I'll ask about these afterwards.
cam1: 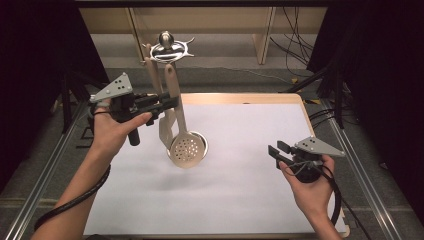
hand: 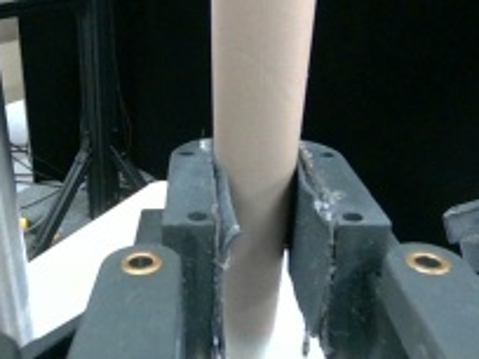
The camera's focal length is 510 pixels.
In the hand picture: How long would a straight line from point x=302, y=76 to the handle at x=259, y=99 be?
8mm
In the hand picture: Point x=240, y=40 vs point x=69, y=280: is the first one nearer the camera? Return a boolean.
true
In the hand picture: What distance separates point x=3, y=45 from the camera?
1628mm
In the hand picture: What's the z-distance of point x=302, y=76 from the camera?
86mm
